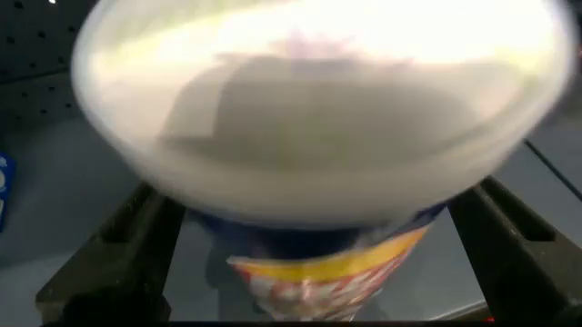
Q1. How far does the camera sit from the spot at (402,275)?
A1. 223 mm

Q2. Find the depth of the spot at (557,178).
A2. 279 mm

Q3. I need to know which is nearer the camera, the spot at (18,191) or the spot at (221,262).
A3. the spot at (221,262)

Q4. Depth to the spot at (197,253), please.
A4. 229 mm

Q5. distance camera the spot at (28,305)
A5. 209 mm

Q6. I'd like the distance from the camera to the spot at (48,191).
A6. 260 mm

